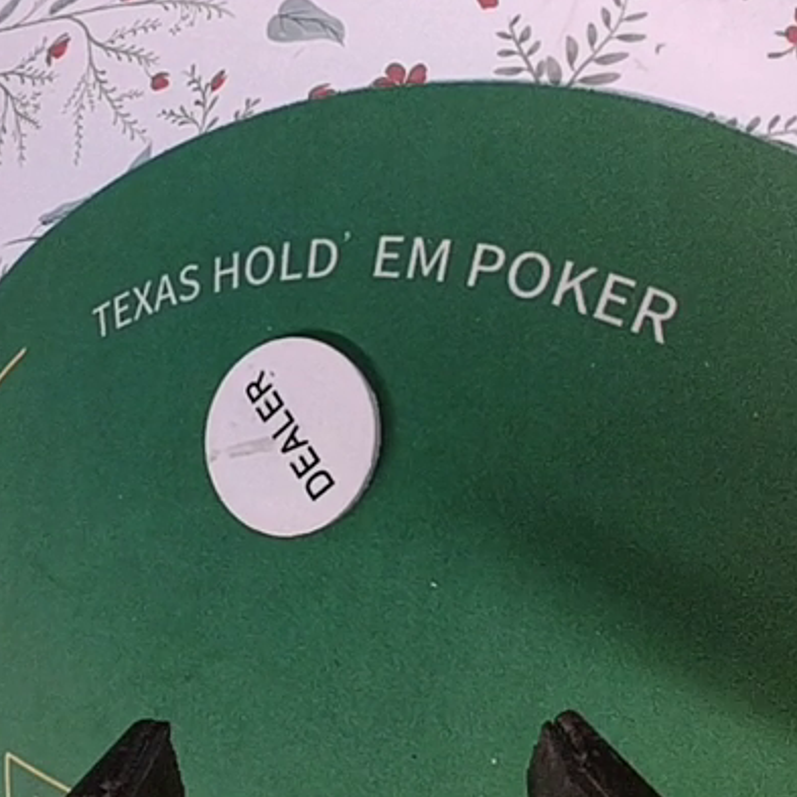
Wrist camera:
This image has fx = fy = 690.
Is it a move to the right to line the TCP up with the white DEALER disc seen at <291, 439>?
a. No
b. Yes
a.
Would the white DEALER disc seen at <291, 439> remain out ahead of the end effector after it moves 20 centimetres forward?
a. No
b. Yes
a.
